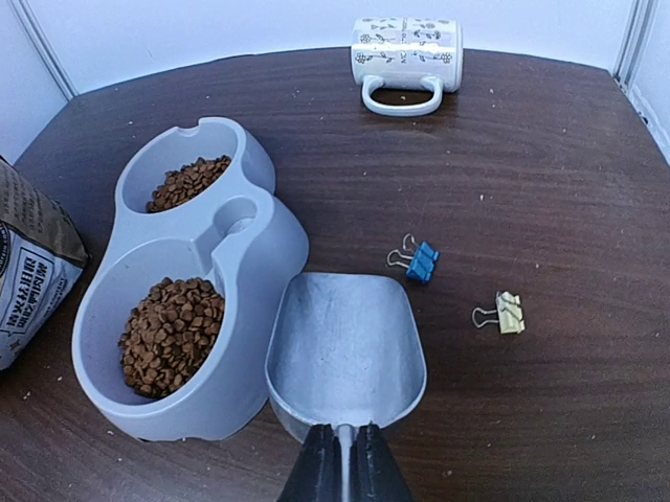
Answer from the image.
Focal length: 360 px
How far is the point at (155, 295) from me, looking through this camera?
Looks like 9.8 in.
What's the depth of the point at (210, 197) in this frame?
10.1 in, roughly.
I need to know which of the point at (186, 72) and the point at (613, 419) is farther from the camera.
The point at (186, 72), I'd say.
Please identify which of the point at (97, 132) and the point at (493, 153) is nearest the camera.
Pretty sure it's the point at (493, 153).
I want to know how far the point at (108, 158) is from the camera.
It's 16.6 in away.
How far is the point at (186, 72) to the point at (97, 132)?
Straight line: 7.5 in.
